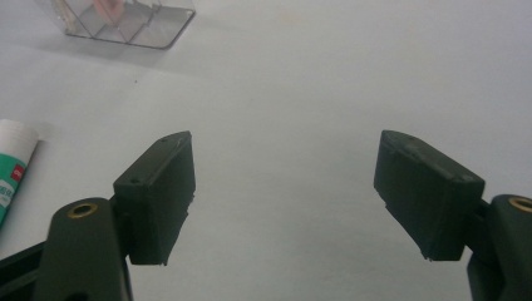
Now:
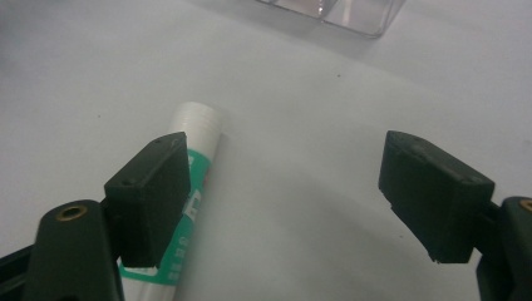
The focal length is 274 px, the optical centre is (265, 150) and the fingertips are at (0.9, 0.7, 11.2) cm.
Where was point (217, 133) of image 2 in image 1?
[31, 141]
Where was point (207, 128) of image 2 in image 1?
[18, 138]
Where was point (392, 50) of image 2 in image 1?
[177, 56]
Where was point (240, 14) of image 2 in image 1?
[72, 49]
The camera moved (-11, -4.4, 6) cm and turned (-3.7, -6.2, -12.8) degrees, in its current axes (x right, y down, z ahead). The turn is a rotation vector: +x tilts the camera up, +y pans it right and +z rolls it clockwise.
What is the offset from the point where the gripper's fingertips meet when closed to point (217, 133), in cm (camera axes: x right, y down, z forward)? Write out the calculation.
In image 1: (31, 141)
Lens distortion: small
With the camera's turn undone = (31, 141) rotated by (3.7, 6.2, 12.8) degrees = (85, 80)
Parallax in x = 85 - 217 = -132 px
Pixels from centre = 85 - 265 = -180 px
Depth = (focal length * move right - pixels from centre * move ahead) / parallax = (274 * (-11) - (-180) * 6) / (-132) = (-3014 - (-1080)) / (-132) = -1934 / (-132) = 14.7 cm
Right of the camera = (x - centre x) * depth / focal length = (217 - 265) * 14.7 / 274 = -2.6 cm
Down from the camera = (y - centre y) * depth / focal length = (133 - 150) * 14.7 / 274 = -0.9 cm
From the fingertips = (right, down, depth) - fingertips = (-2.6, -0.9, 14.7) - (0.9, 0.7, 11.2) = (-3.5, -1.6, 3.5) cm
Between the fingers? no
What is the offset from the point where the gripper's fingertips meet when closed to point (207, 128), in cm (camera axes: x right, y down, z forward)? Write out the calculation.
In image 1: (18, 138)
Lens distortion: small
With the camera's turn undone = (18, 138) rotated by (3.7, 6.2, 12.8) degrees = (74, 75)
Parallax in x = 74 - 207 = -133 px
Pixels from centre = 74 - 265 = -191 px
Depth = (focal length * move right - pixels from centre * move ahead) / parallax = (274 * (-11) - (-191) * 6) / (-133) = (-3014 - (-1146)) / (-133) = -1868 / (-133) = 14.0 cm
Right of the camera = (x - centre x) * depth / focal length = (207 - 265) * 14.0 / 274 = -3.0 cm
Down from the camera = (y - centre y) * depth / focal length = (128 - 150) * 14.0 / 274 = -1.1 cm
From the fingertips = (right, down, depth) - fingertips = (-3.0, -1.1, 14.0) - (0.9, 0.7, 11.2) = (-3.9, -1.8, 2.8) cm
Between the fingers? no
